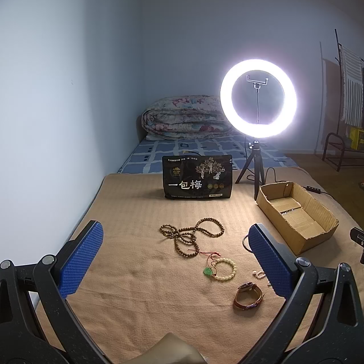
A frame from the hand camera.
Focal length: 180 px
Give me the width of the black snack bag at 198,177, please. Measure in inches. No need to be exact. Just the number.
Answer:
6
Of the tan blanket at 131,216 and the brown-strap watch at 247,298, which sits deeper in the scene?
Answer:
tan blanket
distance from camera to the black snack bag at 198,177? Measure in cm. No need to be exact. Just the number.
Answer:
59
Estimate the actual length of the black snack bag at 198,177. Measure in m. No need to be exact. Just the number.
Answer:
0.24
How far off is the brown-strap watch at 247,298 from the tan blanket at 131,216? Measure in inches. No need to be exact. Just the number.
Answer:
16
